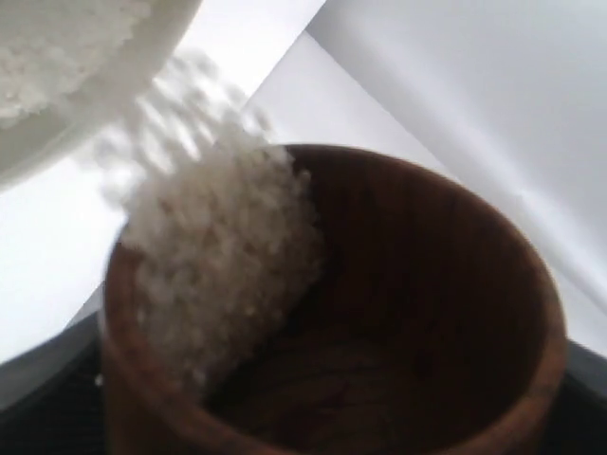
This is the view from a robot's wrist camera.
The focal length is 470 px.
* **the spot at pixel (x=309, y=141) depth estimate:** 0.347 m.
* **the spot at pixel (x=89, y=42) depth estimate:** 0.118 m.
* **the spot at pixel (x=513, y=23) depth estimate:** 0.343 m.
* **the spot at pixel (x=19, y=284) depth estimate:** 0.266 m.
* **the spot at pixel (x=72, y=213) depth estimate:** 0.261 m.
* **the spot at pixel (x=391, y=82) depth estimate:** 0.356 m.
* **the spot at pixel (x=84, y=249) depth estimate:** 0.304 m.
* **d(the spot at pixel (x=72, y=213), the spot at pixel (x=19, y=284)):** 0.052 m.
